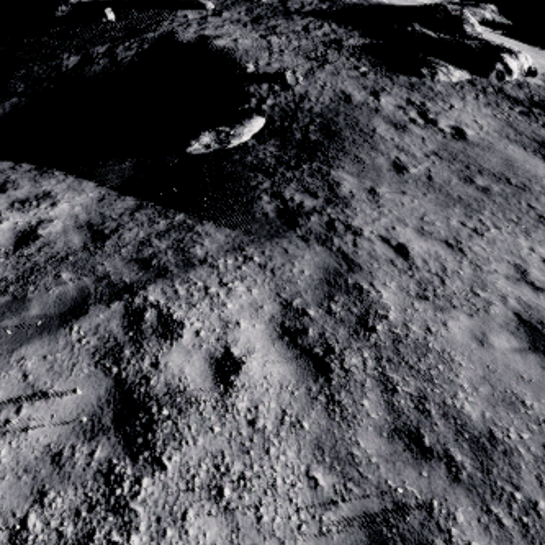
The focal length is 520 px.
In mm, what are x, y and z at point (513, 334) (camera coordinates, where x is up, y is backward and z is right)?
(-758, -6950, 3106)

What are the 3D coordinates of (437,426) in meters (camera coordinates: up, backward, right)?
(-1.51, -5.53, 1.67)

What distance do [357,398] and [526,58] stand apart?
22087 millimetres

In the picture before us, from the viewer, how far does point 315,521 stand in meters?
4.57

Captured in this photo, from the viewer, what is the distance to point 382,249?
8523 millimetres

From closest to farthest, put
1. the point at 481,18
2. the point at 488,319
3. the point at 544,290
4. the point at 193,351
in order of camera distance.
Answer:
the point at 193,351
the point at 488,319
the point at 544,290
the point at 481,18

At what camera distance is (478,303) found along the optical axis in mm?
7498

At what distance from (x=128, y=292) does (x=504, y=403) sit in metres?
4.49

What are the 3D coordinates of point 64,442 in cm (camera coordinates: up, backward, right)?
(-142, -463, -178)

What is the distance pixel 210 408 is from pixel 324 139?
31.2ft

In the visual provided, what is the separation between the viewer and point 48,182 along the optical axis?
10.4 metres

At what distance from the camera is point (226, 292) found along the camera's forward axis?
6.88 m

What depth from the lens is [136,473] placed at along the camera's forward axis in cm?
455

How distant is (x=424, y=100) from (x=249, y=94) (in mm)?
6107

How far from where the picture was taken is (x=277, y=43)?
21.4 meters

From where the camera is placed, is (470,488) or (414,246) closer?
(470,488)

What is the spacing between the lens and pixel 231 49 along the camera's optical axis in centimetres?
1963

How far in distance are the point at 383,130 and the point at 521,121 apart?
602cm

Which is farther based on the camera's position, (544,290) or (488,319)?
(544,290)

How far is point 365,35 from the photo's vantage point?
2461cm

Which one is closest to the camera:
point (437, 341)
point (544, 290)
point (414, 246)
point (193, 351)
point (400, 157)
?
point (193, 351)

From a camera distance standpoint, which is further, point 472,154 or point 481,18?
point 481,18

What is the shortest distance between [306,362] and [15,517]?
3.16 meters
